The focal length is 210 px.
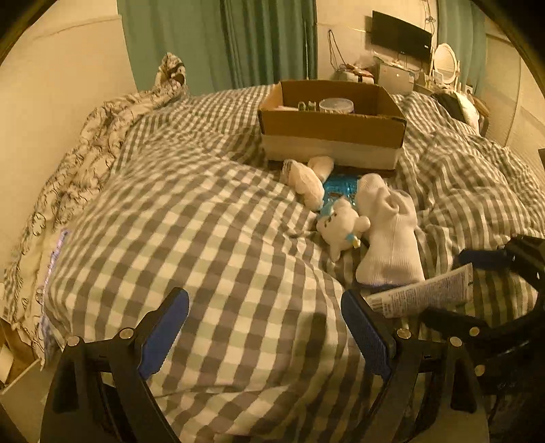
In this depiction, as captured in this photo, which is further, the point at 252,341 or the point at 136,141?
the point at 136,141

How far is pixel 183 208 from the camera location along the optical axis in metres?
0.15

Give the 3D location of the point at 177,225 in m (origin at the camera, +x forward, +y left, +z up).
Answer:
(0.138, 0.061, 0.006)

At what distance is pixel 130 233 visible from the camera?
12.4 cm

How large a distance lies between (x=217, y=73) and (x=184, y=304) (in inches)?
79.28

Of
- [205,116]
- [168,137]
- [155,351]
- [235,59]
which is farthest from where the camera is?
[235,59]

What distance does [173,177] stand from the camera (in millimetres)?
179

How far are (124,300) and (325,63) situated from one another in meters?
2.45

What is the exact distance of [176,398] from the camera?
0.258 feet

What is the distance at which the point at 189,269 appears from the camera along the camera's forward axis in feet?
0.40

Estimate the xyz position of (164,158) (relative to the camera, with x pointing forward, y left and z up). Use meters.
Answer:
(0.225, 0.124, 0.092)

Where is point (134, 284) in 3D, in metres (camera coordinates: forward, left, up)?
(0.105, 0.078, -0.031)

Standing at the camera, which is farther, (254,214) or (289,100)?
(289,100)

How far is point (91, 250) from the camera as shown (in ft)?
0.36

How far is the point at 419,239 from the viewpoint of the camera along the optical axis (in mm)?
174

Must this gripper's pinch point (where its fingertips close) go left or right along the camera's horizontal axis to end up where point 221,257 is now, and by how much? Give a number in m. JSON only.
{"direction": "left", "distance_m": 0.028}

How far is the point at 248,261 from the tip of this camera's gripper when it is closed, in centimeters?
2.0

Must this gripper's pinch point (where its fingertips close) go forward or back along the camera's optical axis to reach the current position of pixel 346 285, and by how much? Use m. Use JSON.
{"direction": "forward", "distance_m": 0.047}

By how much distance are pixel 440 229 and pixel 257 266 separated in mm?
185

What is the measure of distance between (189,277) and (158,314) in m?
0.04

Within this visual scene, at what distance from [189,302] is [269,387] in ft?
0.22

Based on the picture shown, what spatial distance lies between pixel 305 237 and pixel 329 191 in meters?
0.10

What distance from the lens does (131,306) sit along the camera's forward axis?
98 millimetres

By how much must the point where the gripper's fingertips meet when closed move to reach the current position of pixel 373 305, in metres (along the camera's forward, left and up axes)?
(0.013, -0.086, -0.023)

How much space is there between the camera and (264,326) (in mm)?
116

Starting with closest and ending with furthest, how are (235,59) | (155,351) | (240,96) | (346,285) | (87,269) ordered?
(155,351)
(87,269)
(346,285)
(240,96)
(235,59)

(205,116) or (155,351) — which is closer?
(155,351)
